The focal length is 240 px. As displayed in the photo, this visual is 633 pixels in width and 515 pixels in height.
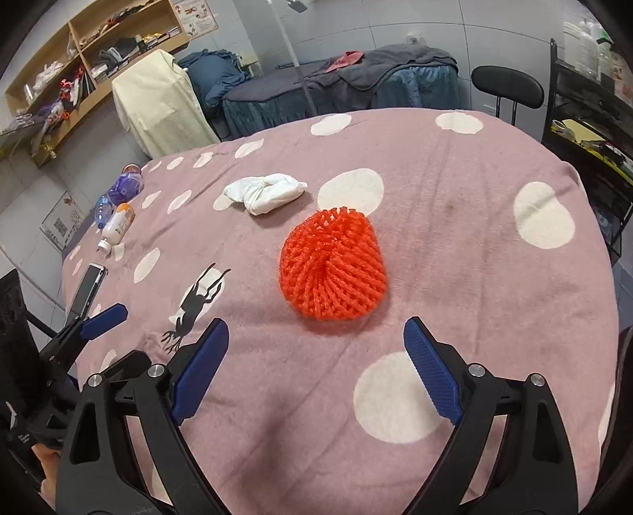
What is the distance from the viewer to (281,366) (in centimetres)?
16.2

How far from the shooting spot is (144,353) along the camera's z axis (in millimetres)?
113

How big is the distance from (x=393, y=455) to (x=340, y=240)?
152 mm

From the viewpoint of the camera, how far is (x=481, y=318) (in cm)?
14.7

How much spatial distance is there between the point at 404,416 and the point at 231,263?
0.658 ft

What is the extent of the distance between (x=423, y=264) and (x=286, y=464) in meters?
0.179

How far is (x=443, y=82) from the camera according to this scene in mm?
640

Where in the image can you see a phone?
(85, 291)

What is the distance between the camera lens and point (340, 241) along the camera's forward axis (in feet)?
0.582

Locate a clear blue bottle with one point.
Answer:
[104,208]

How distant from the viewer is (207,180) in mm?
446

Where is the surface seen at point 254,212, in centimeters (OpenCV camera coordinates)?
(-6.7, -4.7, 25.1)

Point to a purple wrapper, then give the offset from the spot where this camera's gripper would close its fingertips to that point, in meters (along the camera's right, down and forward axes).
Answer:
(127, 186), offset (-0.643, -0.272, 0.482)

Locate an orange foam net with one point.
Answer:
(332, 266)

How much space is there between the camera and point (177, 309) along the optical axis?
0.223 meters

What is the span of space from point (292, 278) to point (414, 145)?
0.205 m

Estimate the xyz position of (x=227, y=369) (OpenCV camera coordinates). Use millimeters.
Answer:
(-67, 84, 158)

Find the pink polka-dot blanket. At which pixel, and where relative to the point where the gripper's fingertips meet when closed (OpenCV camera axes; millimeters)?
[455, 222], offset (116, -66, 53)

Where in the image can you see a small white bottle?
(117, 228)

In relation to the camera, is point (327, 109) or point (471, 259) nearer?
point (471, 259)

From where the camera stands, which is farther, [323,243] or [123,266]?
[123,266]

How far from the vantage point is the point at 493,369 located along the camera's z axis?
0.393ft

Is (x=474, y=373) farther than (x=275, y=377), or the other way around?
(x=275, y=377)
